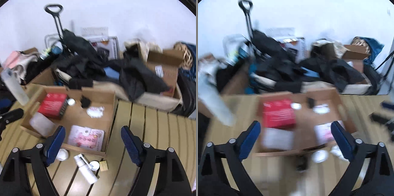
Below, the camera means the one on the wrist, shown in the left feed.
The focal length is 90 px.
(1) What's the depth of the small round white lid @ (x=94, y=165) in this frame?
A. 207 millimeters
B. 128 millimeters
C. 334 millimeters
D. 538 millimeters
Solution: A
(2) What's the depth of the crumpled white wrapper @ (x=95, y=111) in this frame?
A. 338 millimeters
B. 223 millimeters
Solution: A
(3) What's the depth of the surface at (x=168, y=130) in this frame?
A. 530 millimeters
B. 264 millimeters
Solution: B
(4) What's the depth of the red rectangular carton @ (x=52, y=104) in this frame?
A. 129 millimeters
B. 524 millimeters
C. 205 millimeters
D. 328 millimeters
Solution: D
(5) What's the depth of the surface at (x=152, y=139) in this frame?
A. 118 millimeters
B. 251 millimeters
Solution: B
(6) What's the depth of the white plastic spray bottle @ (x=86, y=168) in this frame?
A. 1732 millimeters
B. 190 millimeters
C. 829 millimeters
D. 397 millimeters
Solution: B
